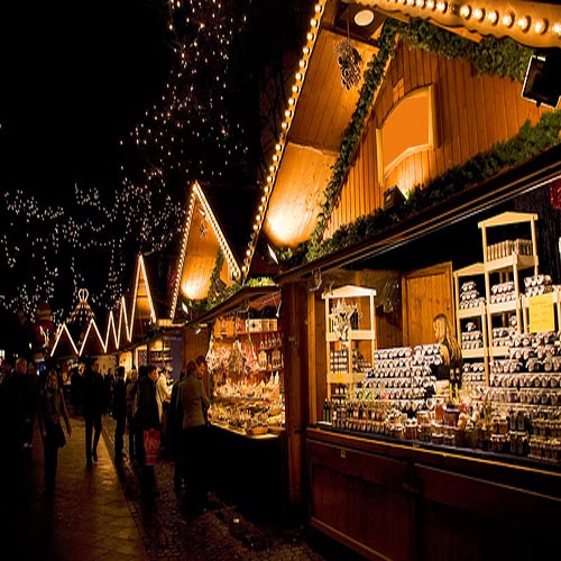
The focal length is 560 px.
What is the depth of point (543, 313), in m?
5.469
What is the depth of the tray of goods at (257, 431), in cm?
850.8
